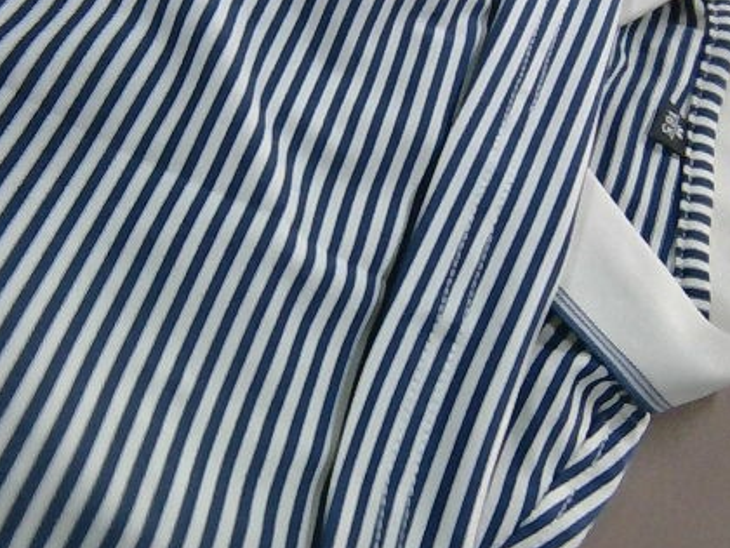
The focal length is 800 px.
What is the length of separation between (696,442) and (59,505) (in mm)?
175

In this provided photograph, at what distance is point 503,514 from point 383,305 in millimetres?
60

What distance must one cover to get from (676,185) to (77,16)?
7.32 inches

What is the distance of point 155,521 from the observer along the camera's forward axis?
0.167 m

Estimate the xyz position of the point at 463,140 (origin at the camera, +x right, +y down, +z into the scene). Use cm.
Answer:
(2.7, -3.7, 22.8)

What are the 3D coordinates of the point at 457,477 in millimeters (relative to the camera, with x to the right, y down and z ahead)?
(22, 49, 195)

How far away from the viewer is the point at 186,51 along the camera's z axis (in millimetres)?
208

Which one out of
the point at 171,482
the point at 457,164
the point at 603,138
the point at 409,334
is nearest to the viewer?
the point at 171,482

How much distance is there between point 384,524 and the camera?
18.6cm

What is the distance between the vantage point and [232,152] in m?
0.203

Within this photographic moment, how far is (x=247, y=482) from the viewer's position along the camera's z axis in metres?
0.181

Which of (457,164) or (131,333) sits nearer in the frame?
(131,333)

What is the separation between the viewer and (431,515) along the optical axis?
0.626 feet

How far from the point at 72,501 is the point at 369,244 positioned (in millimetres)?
97

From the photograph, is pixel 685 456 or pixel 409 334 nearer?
pixel 409 334

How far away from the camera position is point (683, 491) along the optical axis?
0.232 meters

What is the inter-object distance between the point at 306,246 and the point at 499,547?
0.089 m

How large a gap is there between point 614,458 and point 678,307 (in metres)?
0.046

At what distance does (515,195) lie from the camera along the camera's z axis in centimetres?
22.6

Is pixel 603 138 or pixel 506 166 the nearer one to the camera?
pixel 506 166

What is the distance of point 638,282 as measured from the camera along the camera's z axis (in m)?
0.232

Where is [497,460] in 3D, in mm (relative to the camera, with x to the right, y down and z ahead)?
(34, 47, 209)

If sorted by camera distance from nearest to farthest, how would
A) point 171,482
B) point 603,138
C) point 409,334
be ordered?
point 171,482, point 409,334, point 603,138
